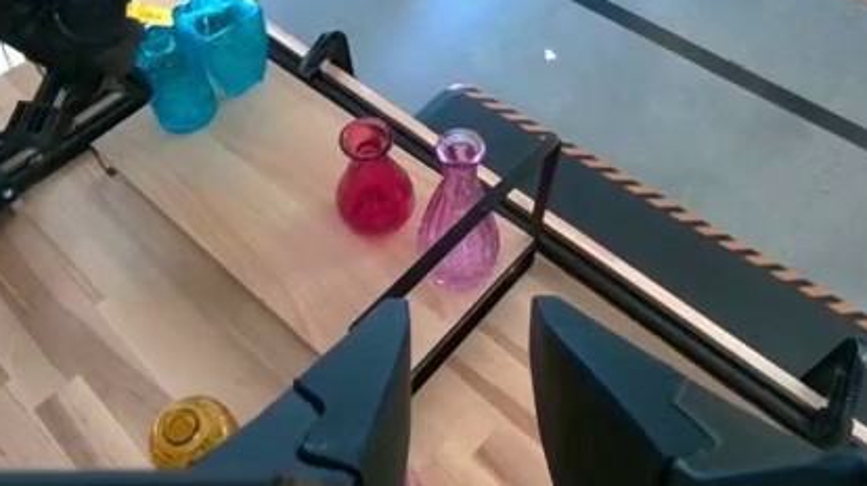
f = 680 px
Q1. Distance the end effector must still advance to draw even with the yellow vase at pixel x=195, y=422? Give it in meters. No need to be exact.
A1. 0.29 meters

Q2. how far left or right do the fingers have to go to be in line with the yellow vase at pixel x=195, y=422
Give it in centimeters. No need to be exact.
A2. Left 16 centimeters

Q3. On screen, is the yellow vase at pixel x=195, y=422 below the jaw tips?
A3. Yes

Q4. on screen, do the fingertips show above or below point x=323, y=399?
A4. Above

